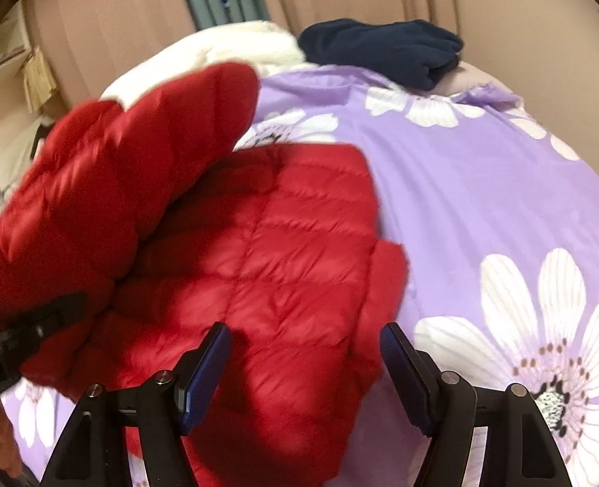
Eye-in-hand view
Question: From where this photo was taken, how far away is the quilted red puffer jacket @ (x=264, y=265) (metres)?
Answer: 0.137 metres

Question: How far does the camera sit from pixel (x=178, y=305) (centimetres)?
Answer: 12.2 centimetres

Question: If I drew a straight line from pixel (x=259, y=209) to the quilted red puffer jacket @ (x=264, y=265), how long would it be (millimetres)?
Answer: 48 millimetres

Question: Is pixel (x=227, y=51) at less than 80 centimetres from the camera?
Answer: yes

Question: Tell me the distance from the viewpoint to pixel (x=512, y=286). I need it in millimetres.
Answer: 144 millimetres

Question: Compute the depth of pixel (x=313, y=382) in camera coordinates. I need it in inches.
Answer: 3.7 inches

